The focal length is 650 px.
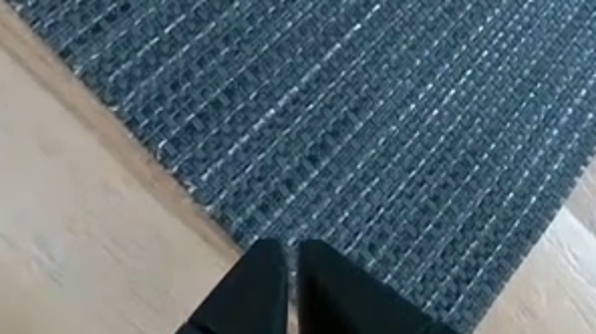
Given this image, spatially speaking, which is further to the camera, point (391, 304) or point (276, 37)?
point (276, 37)

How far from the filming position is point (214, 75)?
0.589 feet

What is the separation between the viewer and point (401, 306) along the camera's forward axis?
8.0 cm

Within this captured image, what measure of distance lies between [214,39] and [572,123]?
0.13 meters

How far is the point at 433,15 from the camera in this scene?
0.708 ft

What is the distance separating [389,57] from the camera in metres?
0.20

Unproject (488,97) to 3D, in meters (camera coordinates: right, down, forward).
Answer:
(0.060, -0.022, 0.218)

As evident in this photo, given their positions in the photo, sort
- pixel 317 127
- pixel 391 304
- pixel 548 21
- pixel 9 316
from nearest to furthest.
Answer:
1. pixel 391 304
2. pixel 9 316
3. pixel 317 127
4. pixel 548 21

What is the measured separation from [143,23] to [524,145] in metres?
0.13

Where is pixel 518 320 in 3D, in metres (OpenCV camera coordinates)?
(0.065, 0.046, 0.204)

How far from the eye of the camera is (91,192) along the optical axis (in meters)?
0.16

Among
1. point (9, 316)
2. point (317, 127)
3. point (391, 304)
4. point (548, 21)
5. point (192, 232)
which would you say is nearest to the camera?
point (391, 304)

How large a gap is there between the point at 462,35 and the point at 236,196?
0.316ft

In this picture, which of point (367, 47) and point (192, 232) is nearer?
point (192, 232)

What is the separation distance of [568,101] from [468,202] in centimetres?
5.8

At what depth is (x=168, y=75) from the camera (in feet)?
0.57

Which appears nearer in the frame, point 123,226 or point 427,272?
point 123,226

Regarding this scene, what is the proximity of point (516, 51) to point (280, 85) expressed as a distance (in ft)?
0.29

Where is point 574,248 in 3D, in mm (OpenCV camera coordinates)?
(87, 26, 219)

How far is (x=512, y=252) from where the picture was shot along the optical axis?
208 mm

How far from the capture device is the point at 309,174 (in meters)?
0.18

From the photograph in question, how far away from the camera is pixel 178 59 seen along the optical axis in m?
0.18
